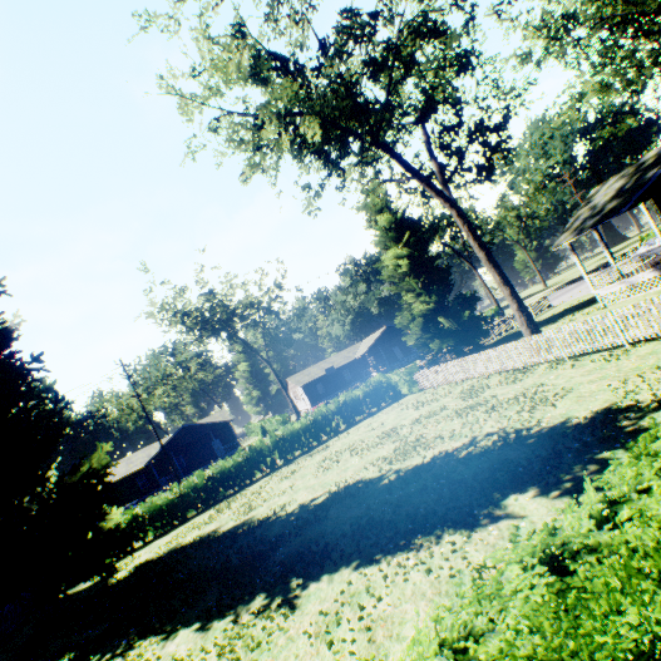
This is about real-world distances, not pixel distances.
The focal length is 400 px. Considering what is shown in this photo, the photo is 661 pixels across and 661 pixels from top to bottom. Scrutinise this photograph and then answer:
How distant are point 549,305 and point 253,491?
3141 cm

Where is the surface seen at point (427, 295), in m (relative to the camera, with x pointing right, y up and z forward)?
(7.54, 2.66, 31.68)

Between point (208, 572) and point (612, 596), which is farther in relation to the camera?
point (208, 572)

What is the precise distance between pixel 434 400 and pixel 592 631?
1995 cm

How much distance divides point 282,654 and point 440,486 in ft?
17.6

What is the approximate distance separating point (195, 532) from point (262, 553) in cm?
952

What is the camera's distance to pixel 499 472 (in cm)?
924

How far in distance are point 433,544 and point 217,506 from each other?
19.0 metres

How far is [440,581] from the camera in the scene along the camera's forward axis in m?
6.36

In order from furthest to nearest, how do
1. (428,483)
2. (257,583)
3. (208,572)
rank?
(208,572)
(428,483)
(257,583)

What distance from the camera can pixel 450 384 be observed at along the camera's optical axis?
24.1m

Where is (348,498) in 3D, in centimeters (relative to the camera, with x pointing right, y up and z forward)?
(57, -549, 1277)

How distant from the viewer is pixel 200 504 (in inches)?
1039

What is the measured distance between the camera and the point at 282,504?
52.5ft

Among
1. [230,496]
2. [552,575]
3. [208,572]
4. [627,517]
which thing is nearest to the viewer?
[552,575]

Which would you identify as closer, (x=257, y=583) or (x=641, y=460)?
(x=641, y=460)

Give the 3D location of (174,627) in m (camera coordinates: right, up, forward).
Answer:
(-3.89, -7.44, 9.56)

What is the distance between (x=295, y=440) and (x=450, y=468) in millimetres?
17365

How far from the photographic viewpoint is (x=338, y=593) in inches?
294

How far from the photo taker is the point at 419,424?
18.0 meters

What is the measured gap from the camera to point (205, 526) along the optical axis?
19.5 metres

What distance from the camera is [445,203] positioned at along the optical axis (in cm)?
2000

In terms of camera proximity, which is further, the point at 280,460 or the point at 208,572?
the point at 280,460
